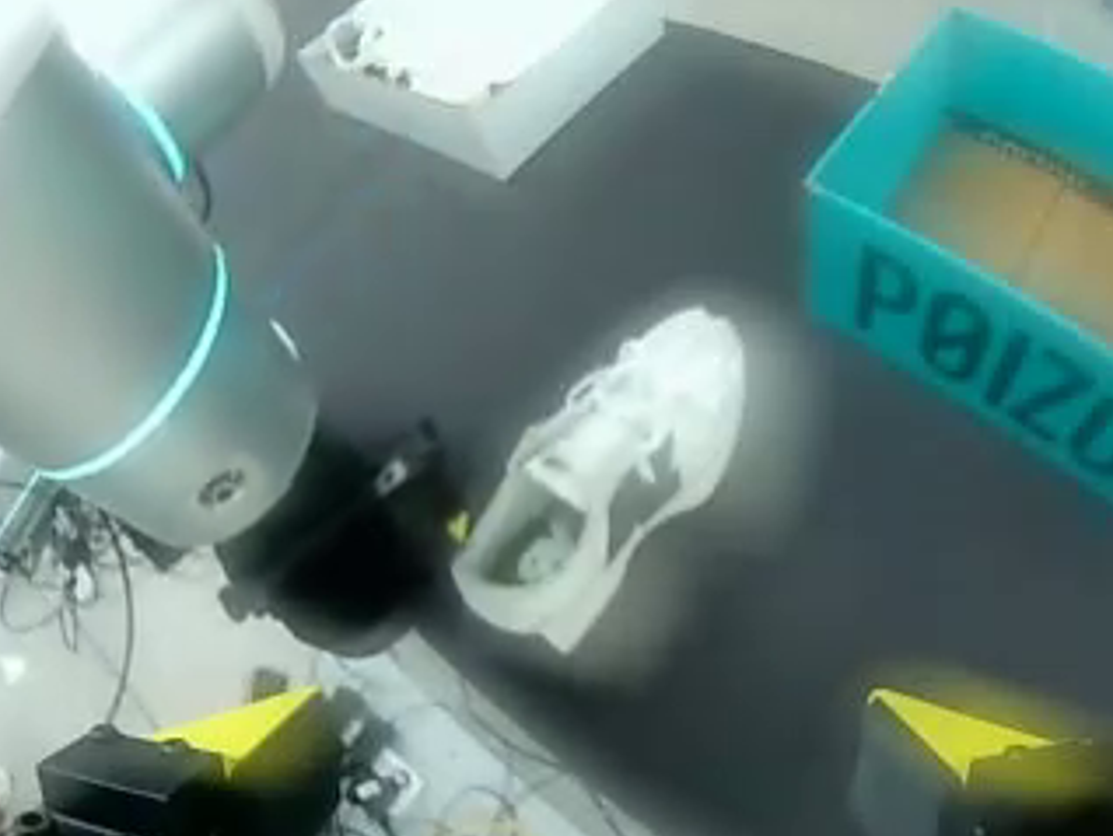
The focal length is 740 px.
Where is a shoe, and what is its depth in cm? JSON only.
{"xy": [635, 452], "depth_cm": 50.8}
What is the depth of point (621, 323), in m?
0.642
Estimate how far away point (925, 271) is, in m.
0.448
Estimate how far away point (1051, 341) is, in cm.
40.4
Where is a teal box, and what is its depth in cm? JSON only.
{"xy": [1030, 372], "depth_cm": 44.4}
